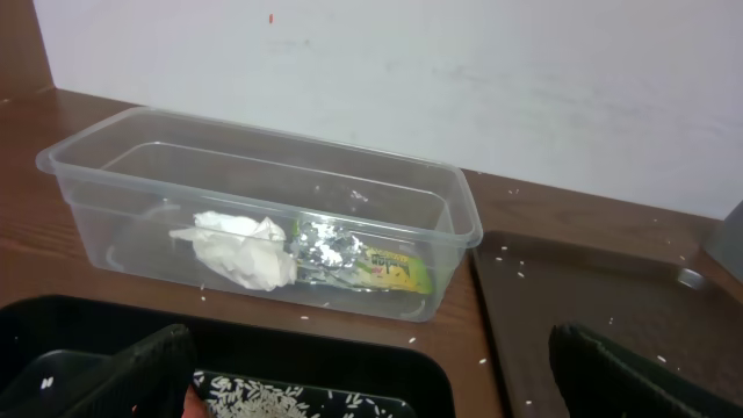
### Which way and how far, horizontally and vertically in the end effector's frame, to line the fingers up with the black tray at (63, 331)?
19.7 cm left; 10.2 cm down

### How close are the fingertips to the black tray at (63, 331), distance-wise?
~24.7 cm

